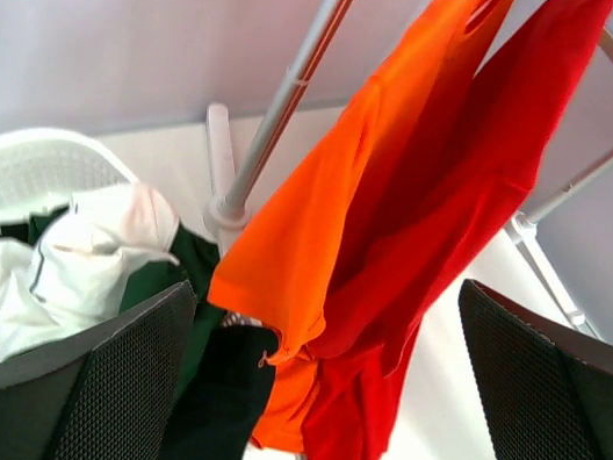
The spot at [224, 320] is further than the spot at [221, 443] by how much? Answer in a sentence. Measured from the camera, the spot at [224, 320] sits behind the spot at [221, 443] by 9.0 cm.
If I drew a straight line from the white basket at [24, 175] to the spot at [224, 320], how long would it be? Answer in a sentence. Measured in 3D, the distance from the white basket at [24, 175] to the spot at [224, 320] is 27.1 cm.
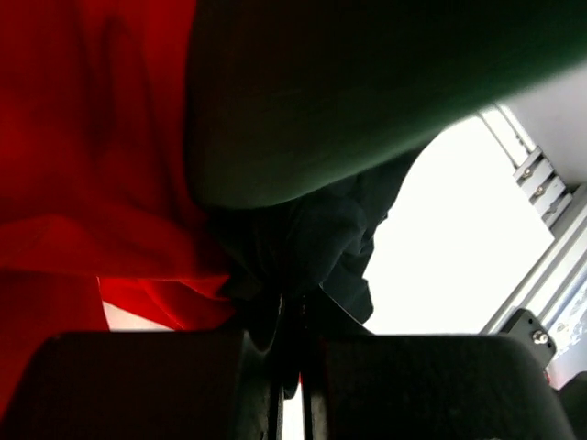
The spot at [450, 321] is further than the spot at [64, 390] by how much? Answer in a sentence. Measured from the camera, the spot at [450, 321] sits behind the spot at [64, 390] by 35.5 cm.
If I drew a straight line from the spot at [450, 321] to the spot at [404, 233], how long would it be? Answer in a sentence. Measured in 3D, the distance from the spot at [450, 321] to the spot at [404, 233] is 11.1 cm.
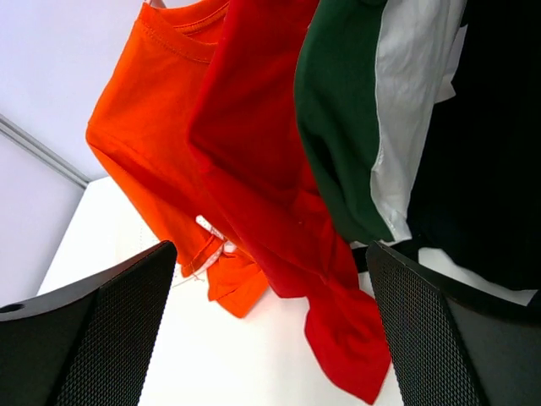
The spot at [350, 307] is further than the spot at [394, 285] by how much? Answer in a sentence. Measured from the camera, the spot at [350, 307] sits behind the spot at [394, 285] by 35.3 cm.
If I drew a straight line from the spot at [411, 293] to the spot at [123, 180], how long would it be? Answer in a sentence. Measured in 3D, the distance from the spot at [411, 293] to the spot at [123, 180] is 42.0 cm.
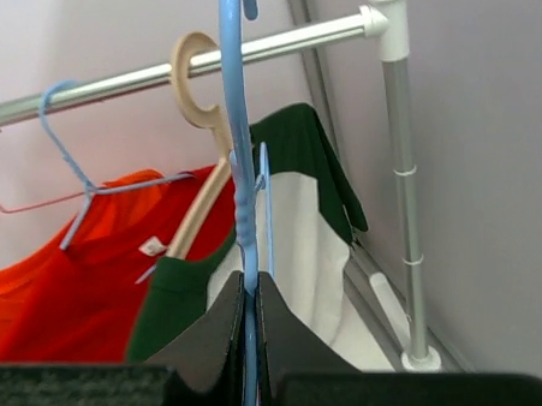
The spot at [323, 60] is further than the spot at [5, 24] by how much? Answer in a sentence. Measured from the camera, the spot at [323, 60] sits behind the spot at [5, 24] by 15.3 cm.
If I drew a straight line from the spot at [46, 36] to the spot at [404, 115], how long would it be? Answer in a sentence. Measured in 3D, the distance from the spot at [46, 36] to the spot at [404, 115] is 48.4 cm.
